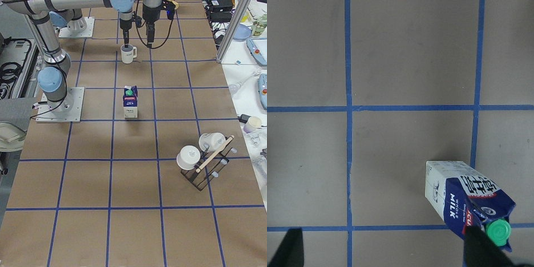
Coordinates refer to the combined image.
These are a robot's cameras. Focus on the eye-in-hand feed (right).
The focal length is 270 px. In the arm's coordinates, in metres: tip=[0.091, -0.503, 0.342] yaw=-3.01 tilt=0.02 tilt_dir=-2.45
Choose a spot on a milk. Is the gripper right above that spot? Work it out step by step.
Milk: pixel (467, 202)
Going straight down, the gripper lands at: (366, 148)
Error right in the picture ~ 0.127 m
Error up in the picture ~ -0.050 m
Picture right, in the arm's axes = (cos(yaw), sin(yaw)) = (cos(-3.01), sin(-3.01)) = (-0.991, -0.131)
Picture up, in the arm's axes = (-sin(yaw), cos(yaw)) = (0.131, -0.991)
Move = error right * picture right + error up * picture up = 0.127 * (-0.991, -0.131) + (-0.050) * (0.131, -0.991) = (-0.132, 0.033) m
Goal = tip + move = (0.091, -0.503) + (-0.132, 0.033) = (-0.041, -0.470) m
Length of the move = sqrt((-0.132)**2 + 0.033**2) = 0.136 m
Lined up (within 0.02 m)? 0.136 >= 0.02, so no
